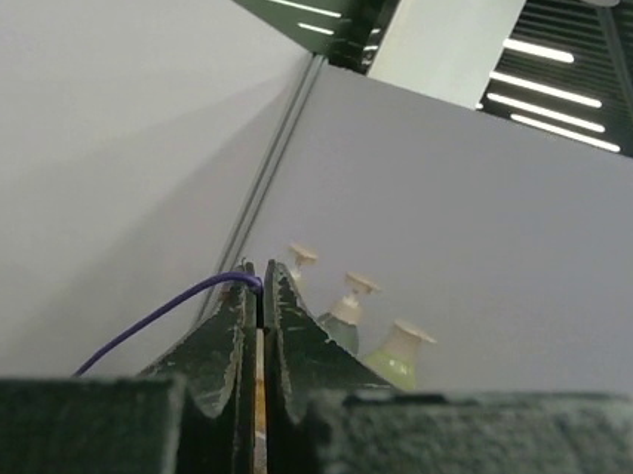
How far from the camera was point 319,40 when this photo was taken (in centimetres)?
145.2

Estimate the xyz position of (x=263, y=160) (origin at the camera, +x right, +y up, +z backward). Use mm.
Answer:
(-108, 154, -1156)

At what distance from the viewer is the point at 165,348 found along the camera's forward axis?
9.1 centimetres

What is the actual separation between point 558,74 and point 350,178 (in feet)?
8.70

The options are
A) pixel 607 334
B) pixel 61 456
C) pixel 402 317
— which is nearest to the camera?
pixel 61 456

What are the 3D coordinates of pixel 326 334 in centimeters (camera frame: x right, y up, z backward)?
(0.2, -1.6, -9.9)

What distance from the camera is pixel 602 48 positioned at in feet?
8.89

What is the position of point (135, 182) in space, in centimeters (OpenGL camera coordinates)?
(-29.8, 8.9, -93.3)

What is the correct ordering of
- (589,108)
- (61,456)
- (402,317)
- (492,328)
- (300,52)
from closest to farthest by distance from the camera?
(61,456) < (492,328) < (402,317) < (300,52) < (589,108)

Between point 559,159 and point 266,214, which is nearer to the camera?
point 559,159

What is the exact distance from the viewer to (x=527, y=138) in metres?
0.91

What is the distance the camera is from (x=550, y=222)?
881 mm

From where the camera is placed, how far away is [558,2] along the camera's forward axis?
8.206ft

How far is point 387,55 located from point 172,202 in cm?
72.4

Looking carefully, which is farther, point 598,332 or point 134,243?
point 134,243

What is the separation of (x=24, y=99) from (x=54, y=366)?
47.0cm

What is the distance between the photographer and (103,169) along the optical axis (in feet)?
2.86

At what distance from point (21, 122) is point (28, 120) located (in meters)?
0.01

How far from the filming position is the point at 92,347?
101.6 centimetres

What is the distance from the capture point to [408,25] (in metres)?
1.46

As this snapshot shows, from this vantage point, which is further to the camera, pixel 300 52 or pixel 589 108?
pixel 589 108

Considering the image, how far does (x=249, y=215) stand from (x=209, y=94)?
0.28 metres

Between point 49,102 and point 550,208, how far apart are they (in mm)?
733
